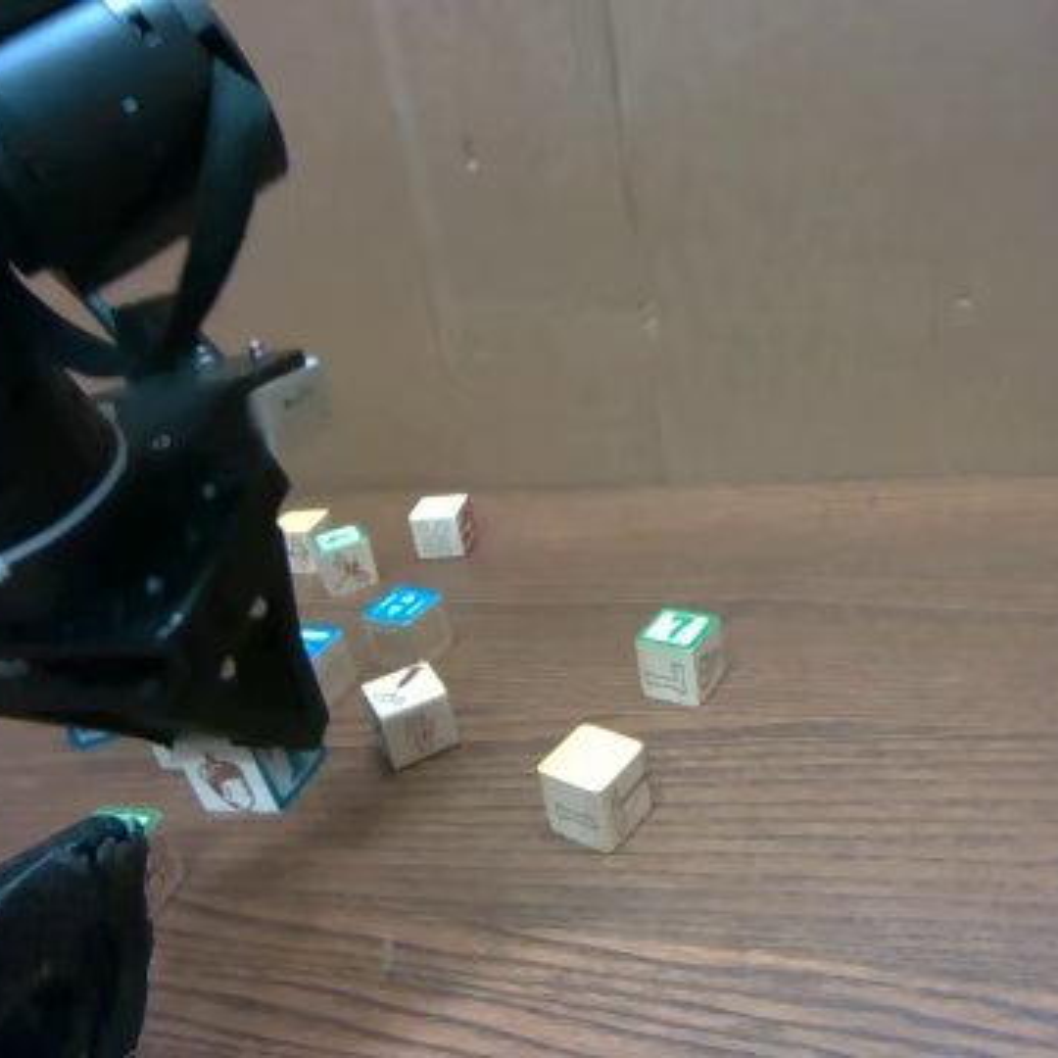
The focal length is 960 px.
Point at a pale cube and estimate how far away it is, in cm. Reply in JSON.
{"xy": [592, 774], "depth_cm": 34.5}
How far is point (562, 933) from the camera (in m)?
0.321
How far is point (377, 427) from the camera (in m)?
0.698
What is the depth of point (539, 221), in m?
0.598
